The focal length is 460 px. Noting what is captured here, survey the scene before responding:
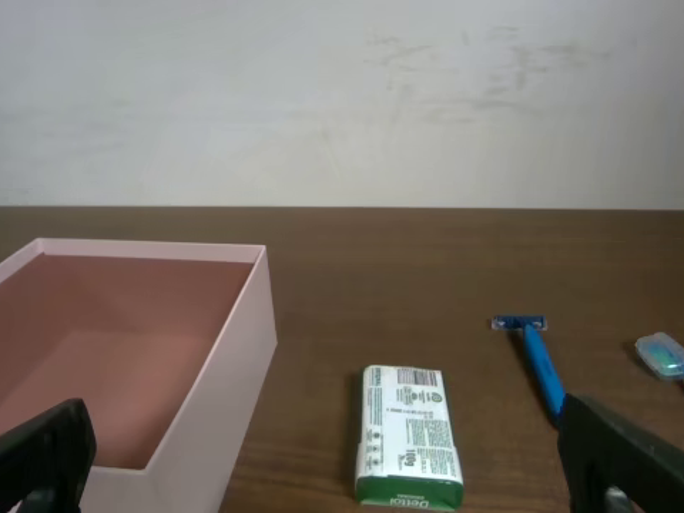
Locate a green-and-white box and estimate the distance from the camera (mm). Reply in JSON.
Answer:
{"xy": [408, 435], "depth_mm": 267}

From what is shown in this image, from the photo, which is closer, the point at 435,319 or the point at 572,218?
the point at 435,319

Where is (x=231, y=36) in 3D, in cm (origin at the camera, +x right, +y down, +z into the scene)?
(-13.1, -26.1, 53.8)

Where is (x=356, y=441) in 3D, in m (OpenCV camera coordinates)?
(0.009, 0.119, 0.298)

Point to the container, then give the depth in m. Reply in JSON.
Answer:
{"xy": [218, 415], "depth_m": 0.250}

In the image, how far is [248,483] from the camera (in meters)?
0.270

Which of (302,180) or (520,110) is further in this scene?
(302,180)

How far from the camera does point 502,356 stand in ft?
1.201

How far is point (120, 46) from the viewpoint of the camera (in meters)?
0.551

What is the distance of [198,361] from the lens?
36.6 cm

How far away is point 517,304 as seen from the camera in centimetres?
42.8

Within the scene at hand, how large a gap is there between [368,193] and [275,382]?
342mm

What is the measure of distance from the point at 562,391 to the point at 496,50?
383mm

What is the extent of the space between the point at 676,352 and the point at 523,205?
29.9 centimetres

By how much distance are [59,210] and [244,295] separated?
1.690 ft

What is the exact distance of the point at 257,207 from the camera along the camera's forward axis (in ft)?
2.101

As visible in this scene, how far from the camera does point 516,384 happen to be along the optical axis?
1.120ft

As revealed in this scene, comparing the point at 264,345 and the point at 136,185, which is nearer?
the point at 264,345

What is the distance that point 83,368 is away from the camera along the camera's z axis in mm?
359
